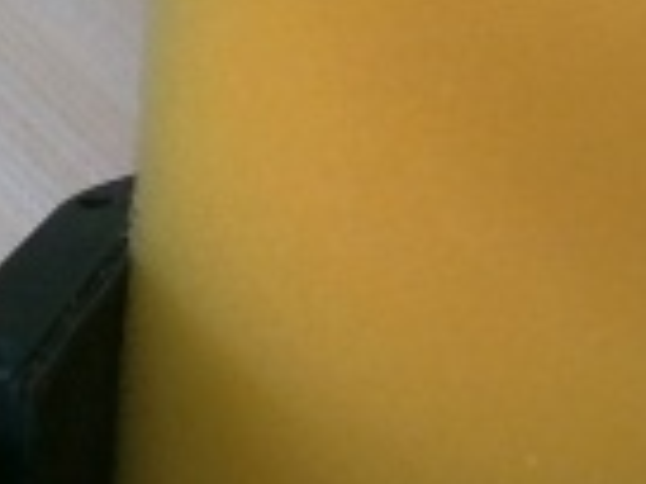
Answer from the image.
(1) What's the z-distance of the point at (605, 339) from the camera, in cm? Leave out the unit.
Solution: 7.2
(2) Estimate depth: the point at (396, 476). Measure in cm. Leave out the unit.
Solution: 7.4
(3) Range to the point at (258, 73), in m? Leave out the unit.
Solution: 0.075
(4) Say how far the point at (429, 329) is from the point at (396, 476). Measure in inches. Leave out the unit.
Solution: 0.4
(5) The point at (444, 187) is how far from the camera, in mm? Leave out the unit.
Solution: 73
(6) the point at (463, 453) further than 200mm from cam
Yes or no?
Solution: No
